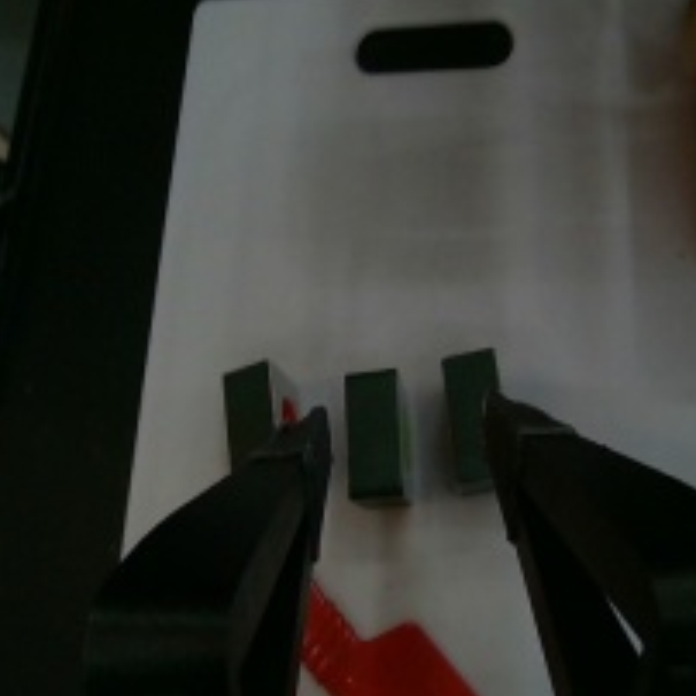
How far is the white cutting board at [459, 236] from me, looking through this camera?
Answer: 23.7 cm
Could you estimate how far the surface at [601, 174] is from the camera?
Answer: 23.2 cm
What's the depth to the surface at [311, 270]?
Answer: 24.6 cm
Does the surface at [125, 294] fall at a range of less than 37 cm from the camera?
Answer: Yes
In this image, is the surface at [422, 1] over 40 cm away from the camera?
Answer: No
